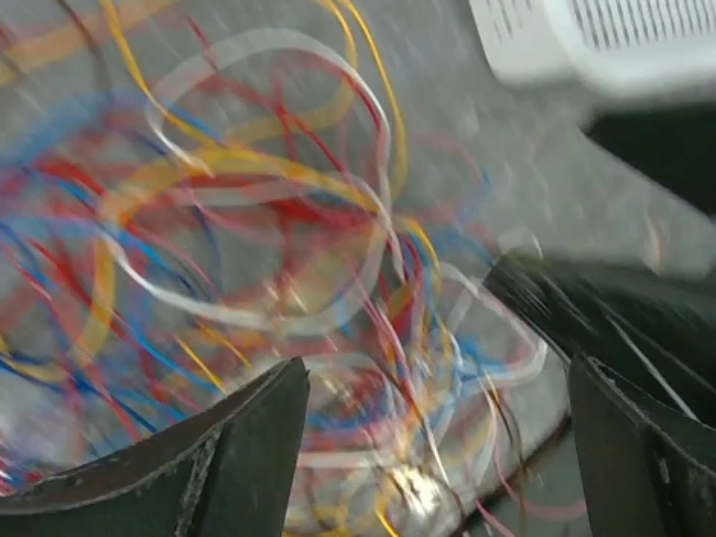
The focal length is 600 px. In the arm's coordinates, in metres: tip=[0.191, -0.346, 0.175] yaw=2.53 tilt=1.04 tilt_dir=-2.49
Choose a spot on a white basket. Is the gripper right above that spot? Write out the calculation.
White basket: pixel (639, 14)
Where the gripper would land: (291, 364)
Error right in the picture ~ 0.228 m
Error up in the picture ~ 0.233 m
Picture right, in the arm's axes = (cos(yaw), sin(yaw)) = (cos(2.53), sin(2.53)) = (-0.819, 0.574)
Picture up, in the arm's axes = (-sin(yaw), cos(yaw)) = (-0.574, -0.819)
Move = error right * picture right + error up * picture up = 0.228 * (-0.819, 0.574) + 0.233 * (-0.574, -0.819) = (-0.320, -0.060) m
New position = tip + move = (0.191, -0.346) + (-0.320, -0.060) = (-0.129, -0.406) m
Distance to move = sqrt((-0.320)**2 + (-0.060)**2) = 0.326 m
Lined up (within 0.02 m)? 0.326 >= 0.02, so no
